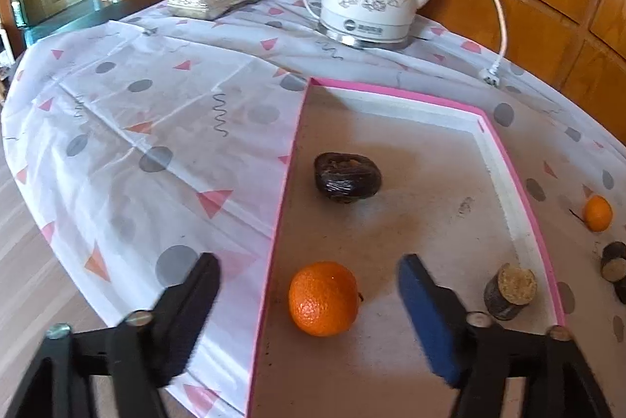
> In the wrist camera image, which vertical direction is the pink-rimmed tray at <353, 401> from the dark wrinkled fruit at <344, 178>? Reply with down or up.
Down.
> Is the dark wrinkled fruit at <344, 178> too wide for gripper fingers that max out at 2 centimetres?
Yes.
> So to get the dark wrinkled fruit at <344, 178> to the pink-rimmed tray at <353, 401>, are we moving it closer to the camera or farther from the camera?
Closer.
